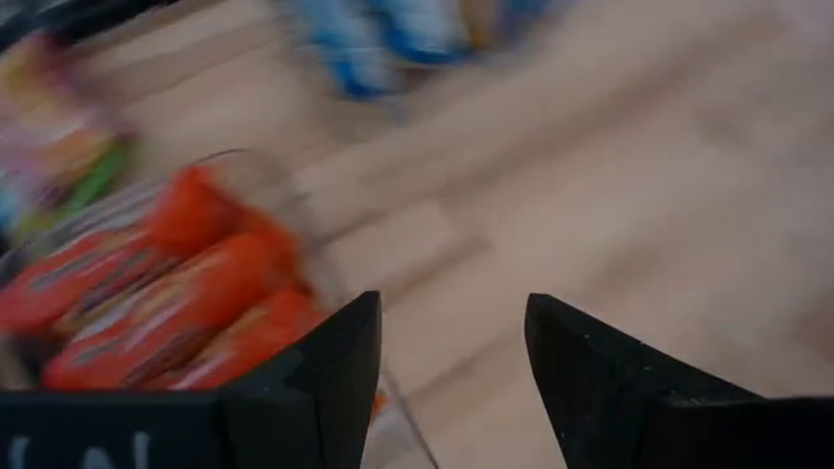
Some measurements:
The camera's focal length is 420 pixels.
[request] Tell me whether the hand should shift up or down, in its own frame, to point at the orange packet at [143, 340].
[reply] Move the gripper down.
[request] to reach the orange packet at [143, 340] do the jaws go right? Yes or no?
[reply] no
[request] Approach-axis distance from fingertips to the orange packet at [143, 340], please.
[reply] 10 centimetres in the pointing direction.
